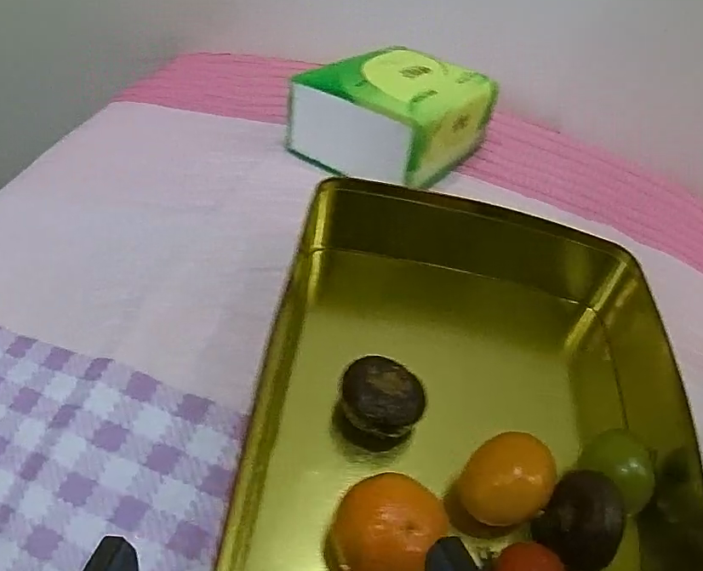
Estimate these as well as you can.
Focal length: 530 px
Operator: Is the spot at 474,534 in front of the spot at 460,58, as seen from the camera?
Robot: Yes
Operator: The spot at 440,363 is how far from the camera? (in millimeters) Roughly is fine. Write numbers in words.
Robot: Two hundred forty-four millimetres
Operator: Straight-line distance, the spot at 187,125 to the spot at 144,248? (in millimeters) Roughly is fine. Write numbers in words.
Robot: One hundred fifty-four millimetres
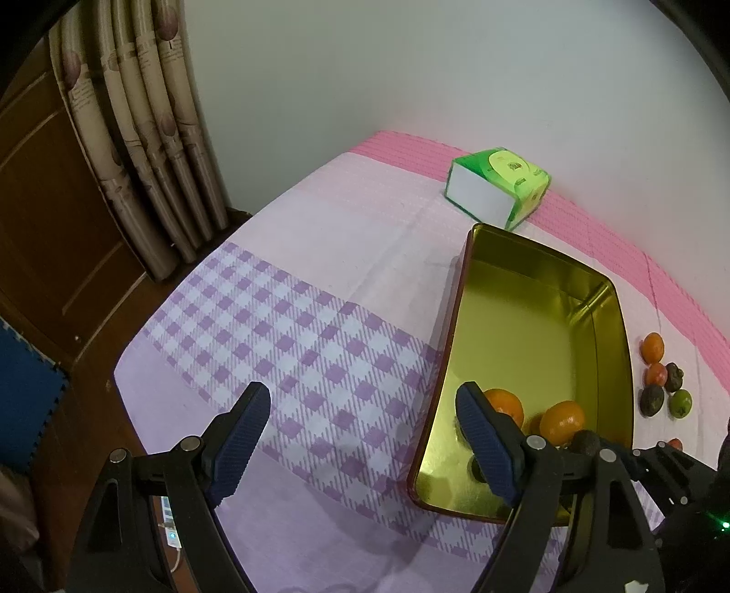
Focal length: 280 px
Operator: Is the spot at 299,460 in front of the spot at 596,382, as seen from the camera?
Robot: Yes
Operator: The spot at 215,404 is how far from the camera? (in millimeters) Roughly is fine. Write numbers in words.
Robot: One hundred ninety millimetres
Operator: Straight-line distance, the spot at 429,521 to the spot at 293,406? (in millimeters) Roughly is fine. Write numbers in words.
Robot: One hundred twenty-eight millimetres
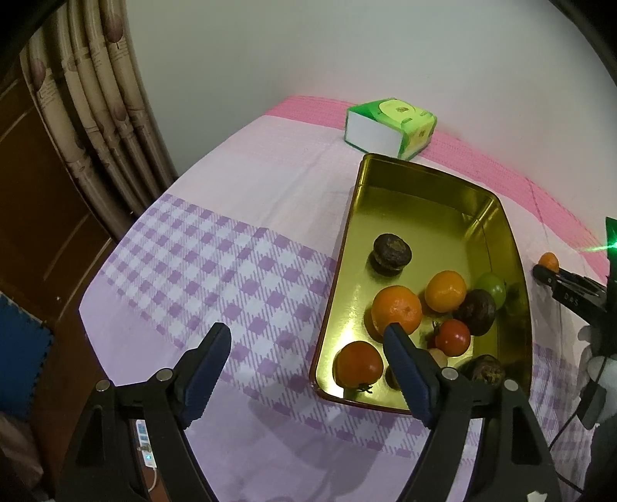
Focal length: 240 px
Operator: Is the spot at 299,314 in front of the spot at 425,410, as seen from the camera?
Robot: No
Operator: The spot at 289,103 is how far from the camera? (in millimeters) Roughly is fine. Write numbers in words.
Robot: Four hundred twenty-eight millimetres
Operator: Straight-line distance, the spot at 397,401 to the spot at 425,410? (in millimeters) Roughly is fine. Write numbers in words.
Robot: One hundred ten millimetres
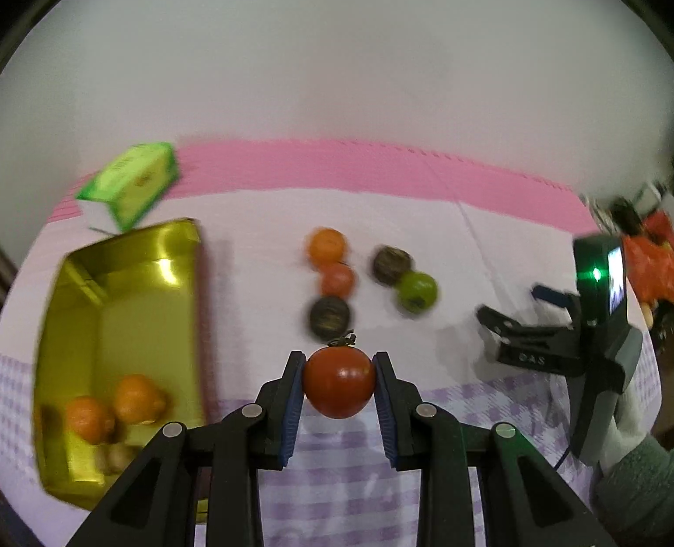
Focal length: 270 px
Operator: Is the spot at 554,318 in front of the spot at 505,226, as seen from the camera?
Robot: Yes
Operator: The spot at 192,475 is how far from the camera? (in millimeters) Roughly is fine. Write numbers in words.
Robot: Fifty-four millimetres
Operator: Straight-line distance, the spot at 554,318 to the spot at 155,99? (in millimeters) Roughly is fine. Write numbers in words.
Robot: Six hundred seventy-one millimetres
